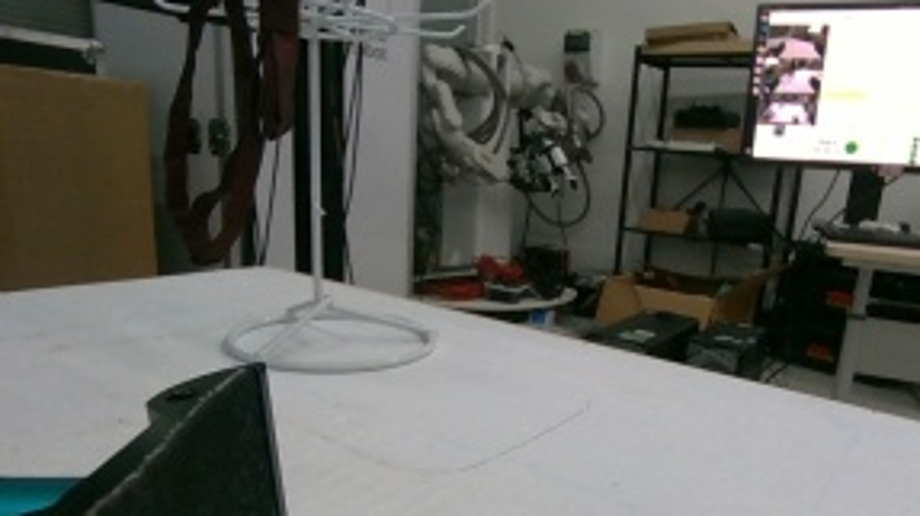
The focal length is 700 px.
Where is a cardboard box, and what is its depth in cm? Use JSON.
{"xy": [706, 299], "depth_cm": 260.5}
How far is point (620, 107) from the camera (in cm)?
344.9
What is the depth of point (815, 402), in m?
0.419
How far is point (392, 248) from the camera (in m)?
2.475
